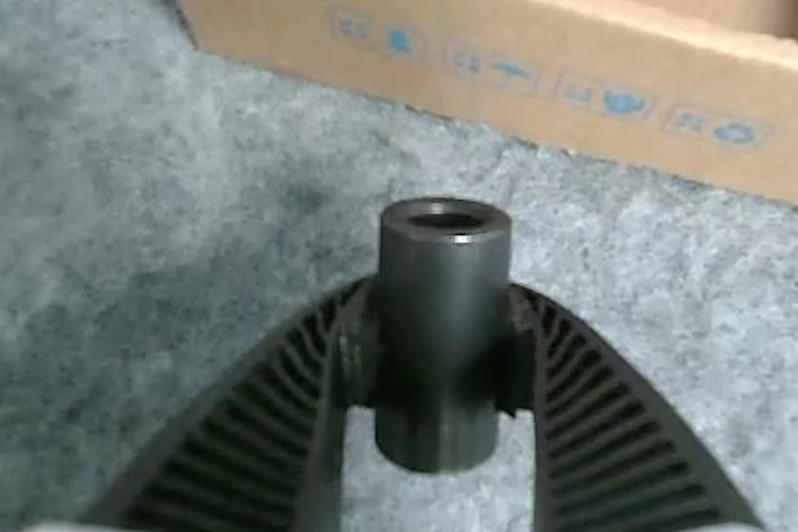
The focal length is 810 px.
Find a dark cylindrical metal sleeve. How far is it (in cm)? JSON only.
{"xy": [444, 248], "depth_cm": 11.1}
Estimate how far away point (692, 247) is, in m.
0.171
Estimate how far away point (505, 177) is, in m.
0.173
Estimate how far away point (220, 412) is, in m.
0.091
